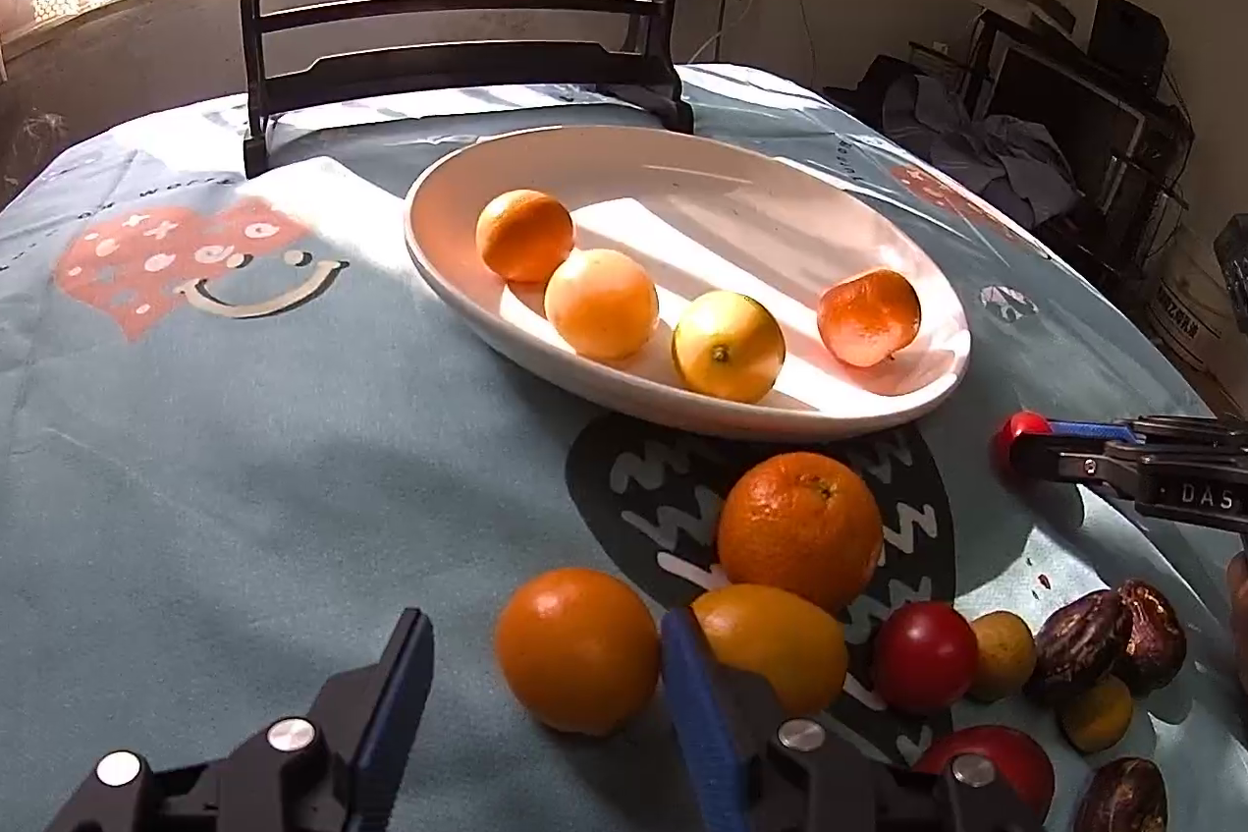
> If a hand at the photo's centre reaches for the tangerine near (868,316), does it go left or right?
right
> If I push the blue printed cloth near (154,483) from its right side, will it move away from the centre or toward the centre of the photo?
away from the centre
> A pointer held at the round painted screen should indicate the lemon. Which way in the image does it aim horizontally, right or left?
right
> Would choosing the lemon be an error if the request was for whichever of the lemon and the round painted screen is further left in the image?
yes
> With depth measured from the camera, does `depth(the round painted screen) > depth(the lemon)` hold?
yes
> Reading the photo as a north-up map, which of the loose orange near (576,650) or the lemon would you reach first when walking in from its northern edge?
the lemon
